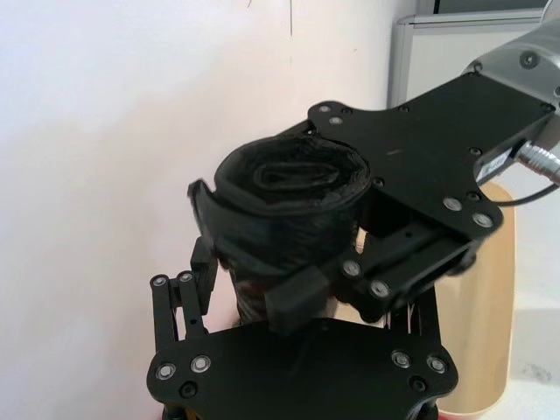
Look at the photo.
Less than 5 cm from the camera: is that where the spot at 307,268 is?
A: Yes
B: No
B
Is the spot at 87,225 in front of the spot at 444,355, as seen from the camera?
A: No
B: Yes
A
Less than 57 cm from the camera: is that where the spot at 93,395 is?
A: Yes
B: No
A
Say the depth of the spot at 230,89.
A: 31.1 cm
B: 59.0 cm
A
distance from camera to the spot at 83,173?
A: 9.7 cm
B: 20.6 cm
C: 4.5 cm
B
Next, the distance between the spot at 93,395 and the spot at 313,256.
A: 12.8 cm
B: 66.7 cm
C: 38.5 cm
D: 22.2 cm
D
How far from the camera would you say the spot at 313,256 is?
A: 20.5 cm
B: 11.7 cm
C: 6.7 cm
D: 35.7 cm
B
